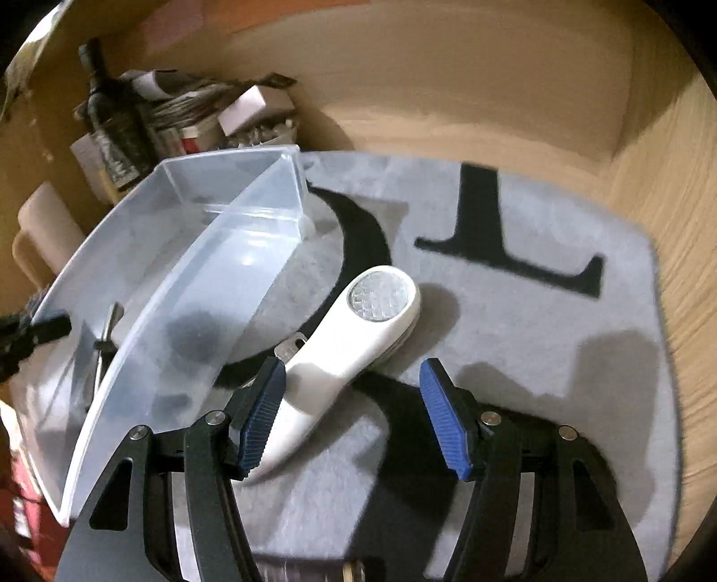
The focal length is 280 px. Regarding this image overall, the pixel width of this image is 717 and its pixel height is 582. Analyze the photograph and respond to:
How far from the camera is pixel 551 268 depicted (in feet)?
0.57

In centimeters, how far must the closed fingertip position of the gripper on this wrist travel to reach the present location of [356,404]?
2.1

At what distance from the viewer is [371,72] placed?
24.8 centimetres

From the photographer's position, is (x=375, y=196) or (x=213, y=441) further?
(x=375, y=196)

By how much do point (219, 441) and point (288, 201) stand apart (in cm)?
16.3

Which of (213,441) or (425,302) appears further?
(425,302)

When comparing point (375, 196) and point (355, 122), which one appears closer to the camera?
point (375, 196)

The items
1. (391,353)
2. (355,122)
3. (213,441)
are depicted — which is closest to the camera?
(213,441)

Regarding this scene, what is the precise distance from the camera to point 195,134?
259 mm

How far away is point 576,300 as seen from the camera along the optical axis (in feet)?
0.51

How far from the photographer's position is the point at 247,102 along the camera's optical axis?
0.25m

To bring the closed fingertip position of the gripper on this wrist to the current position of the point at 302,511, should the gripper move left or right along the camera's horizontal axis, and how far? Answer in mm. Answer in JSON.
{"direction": "left", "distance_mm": 25}

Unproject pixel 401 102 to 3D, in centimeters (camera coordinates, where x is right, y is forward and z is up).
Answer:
(6.0, 27.0, 23.5)

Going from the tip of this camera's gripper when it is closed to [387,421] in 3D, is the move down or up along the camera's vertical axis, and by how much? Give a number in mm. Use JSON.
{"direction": "down", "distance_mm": 26}

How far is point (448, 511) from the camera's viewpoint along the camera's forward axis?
96 mm

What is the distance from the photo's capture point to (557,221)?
0.647 ft

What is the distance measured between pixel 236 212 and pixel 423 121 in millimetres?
271

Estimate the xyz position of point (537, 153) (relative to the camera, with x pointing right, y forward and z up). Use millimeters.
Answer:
(231, 252, 179)

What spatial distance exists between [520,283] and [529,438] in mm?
136

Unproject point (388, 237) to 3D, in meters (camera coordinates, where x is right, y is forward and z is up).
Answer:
(0.028, 0.209, 0.047)

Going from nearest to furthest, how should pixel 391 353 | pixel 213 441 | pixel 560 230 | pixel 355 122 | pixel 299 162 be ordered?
pixel 213 441 < pixel 391 353 < pixel 299 162 < pixel 560 230 < pixel 355 122

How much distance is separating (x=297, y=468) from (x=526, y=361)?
0.461ft

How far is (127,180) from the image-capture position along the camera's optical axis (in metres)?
0.23

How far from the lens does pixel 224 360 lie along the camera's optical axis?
6.22 inches

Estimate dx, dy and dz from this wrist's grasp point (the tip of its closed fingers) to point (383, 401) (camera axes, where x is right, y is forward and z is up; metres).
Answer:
(0.015, 0.007, -0.018)

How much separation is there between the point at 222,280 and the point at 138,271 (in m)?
0.15

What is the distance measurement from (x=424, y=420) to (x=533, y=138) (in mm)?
334
